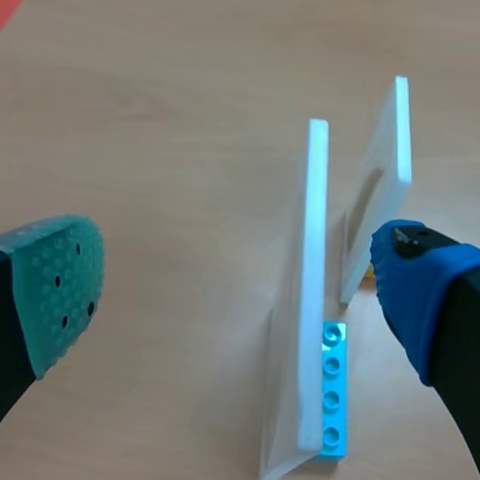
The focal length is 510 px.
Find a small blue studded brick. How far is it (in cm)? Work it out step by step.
Pixel: (334, 391)
Edge pixels: (332, 457), (337, 323)
Apparent size = √((337 - 332)² + (457 - 323)²) = 134 px
Real size ≈ 6.7 cm
Depth = focal length · real size / apparent size = 510 · 6.7 / 134 = 25.5 cm
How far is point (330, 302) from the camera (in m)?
0.297
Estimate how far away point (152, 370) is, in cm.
27.2
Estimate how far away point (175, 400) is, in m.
0.265
